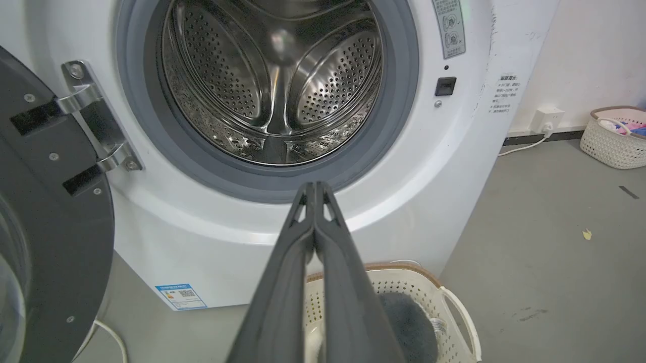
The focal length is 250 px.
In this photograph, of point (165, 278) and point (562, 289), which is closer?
point (165, 278)

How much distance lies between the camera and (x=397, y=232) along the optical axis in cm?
43.0

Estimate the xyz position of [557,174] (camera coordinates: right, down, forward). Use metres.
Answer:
(0.868, 0.000, 0.857)

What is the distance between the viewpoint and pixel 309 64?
64.1 cm

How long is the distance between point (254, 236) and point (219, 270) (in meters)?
0.114

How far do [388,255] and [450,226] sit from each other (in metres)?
0.126

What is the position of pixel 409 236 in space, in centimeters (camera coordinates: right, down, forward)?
(16.1, 11.2, 44.1)

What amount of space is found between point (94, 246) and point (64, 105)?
16.3 cm

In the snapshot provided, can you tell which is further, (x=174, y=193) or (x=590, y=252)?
(x=590, y=252)

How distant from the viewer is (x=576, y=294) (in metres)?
0.540

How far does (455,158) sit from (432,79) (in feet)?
0.386

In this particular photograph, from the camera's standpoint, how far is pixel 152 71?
0.278 meters

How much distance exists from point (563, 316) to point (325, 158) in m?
0.635

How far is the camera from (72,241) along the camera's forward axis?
0.262m

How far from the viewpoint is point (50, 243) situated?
24.3 centimetres

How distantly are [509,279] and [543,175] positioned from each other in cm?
51.3

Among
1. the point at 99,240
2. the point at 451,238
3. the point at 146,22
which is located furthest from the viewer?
the point at 451,238

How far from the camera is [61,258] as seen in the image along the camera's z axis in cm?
25.4

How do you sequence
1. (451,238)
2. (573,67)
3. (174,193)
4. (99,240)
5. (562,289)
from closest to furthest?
(99,240) → (174,193) → (451,238) → (562,289) → (573,67)

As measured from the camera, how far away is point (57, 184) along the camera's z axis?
0.241 metres

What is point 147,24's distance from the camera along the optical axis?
0.770ft

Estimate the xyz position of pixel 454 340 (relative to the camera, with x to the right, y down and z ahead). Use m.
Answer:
(0.223, 0.273, 0.393)

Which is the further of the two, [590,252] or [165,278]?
[590,252]
